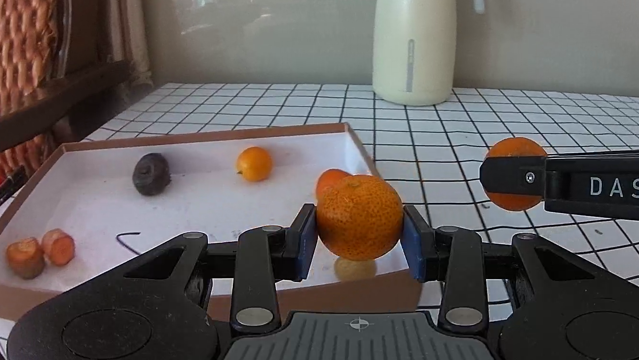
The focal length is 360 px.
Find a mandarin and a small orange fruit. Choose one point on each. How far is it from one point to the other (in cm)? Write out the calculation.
Mandarin: at (359, 217), depth ≈ 13.1 cm
Small orange fruit: at (254, 163), depth ≈ 32.9 cm
Offset across the image ≈ 10.0 cm
Depth offset = 32.9 − 13.1 = 19.8 cm
Distance = √(offset across the image² + depth offset²) = √(10.0² + 19.8²) = 22.2 cm
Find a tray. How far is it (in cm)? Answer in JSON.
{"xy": [312, 294], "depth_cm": 17.1}
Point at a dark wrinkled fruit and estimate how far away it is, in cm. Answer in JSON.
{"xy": [151, 174], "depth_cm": 29.8}
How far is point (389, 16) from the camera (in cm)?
51.2
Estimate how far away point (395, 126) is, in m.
0.480
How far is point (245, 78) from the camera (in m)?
0.684
